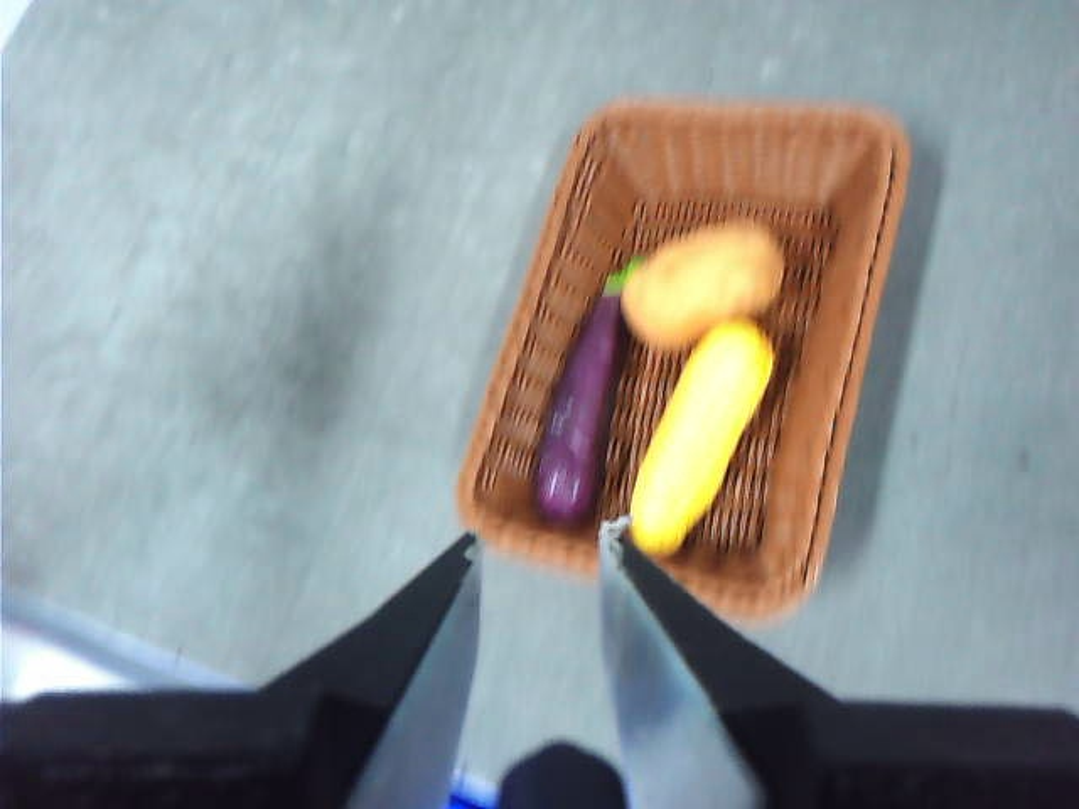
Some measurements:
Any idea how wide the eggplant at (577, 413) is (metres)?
0.035 meters
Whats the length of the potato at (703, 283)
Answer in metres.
0.095 meters
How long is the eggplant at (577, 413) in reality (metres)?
0.145 meters
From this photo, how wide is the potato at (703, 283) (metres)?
0.056 meters
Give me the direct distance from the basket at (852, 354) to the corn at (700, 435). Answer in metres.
0.086 meters
